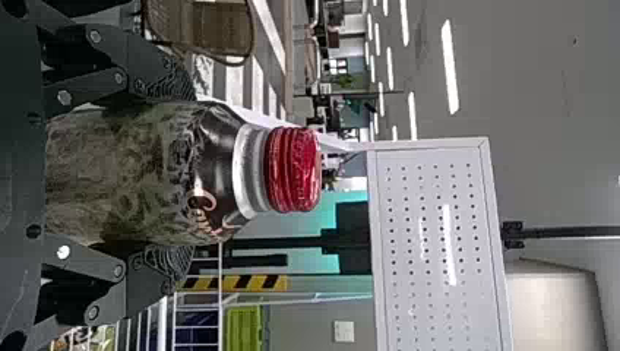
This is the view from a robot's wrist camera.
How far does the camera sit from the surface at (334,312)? 2.01 metres.
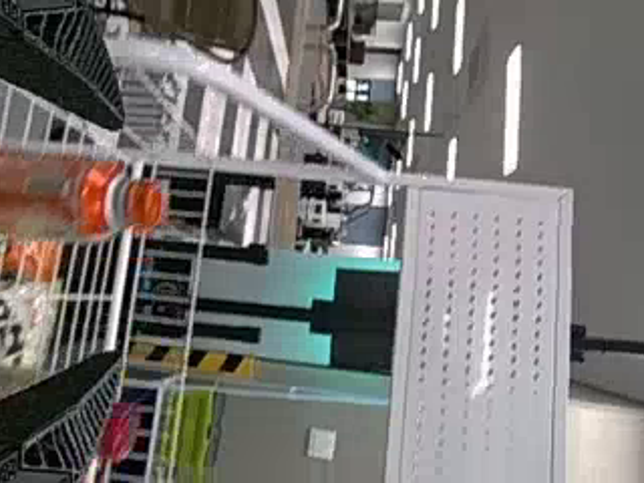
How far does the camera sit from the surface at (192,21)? 1.67 metres.
